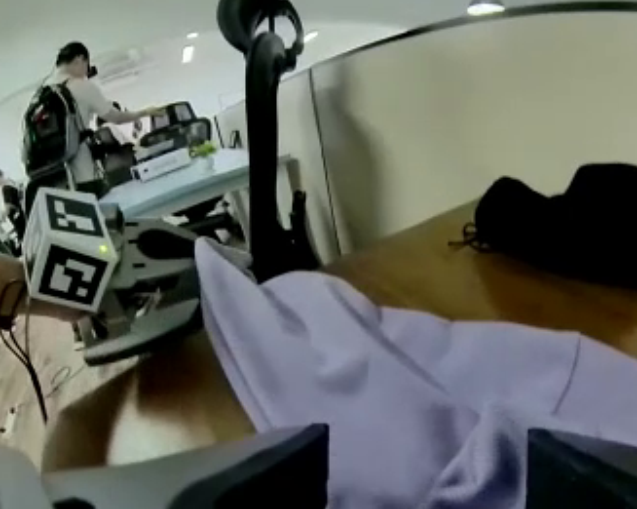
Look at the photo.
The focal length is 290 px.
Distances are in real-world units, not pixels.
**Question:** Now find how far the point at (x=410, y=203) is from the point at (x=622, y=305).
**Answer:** 19.2 in

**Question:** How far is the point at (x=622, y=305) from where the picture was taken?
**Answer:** 5.5 in

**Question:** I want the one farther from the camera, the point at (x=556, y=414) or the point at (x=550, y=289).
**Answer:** the point at (x=550, y=289)

